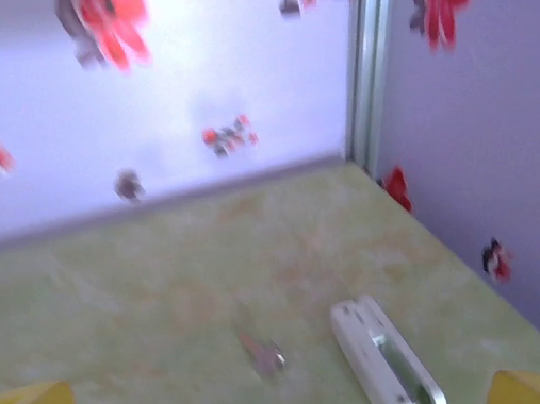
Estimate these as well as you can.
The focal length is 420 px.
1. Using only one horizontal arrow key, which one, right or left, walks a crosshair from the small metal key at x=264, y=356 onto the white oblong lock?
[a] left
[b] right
b
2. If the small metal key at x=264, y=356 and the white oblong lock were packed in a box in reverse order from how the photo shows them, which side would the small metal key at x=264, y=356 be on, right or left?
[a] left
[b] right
b
